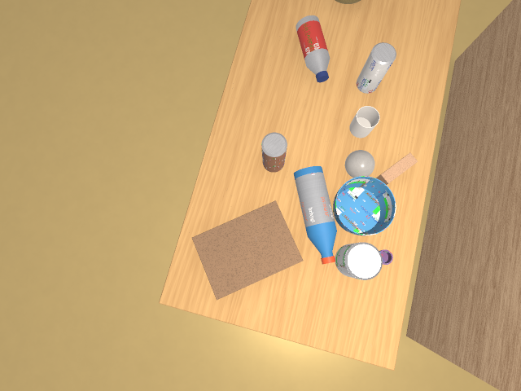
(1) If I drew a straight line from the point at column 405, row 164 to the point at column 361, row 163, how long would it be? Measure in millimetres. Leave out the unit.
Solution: 101
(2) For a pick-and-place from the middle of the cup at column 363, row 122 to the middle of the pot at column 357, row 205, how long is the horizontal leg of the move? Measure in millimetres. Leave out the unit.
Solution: 205
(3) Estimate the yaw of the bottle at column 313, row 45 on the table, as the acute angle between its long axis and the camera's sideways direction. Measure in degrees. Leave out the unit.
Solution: 77
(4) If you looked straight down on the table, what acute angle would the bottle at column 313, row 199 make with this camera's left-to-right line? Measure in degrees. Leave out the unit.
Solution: 79
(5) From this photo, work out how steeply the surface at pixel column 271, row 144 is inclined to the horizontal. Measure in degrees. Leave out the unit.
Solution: 0
